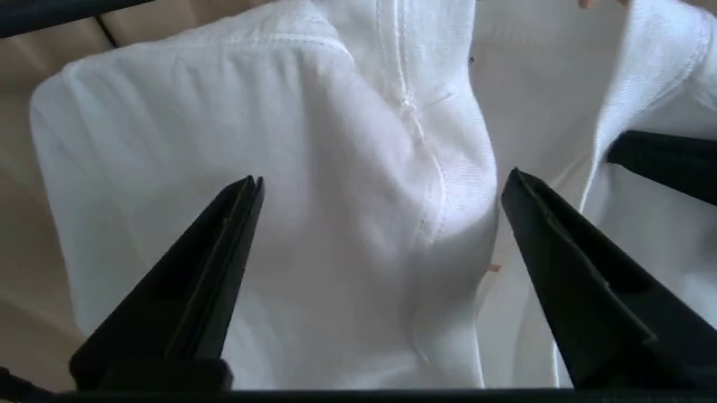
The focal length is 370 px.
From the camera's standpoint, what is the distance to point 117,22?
50.8 centimetres

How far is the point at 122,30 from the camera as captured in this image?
51.7 cm

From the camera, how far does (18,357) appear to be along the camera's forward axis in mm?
818

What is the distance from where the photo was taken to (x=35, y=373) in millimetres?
856

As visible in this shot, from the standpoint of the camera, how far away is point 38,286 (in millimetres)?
704

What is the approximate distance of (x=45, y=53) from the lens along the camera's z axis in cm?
48.0

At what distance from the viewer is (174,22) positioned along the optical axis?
535 millimetres
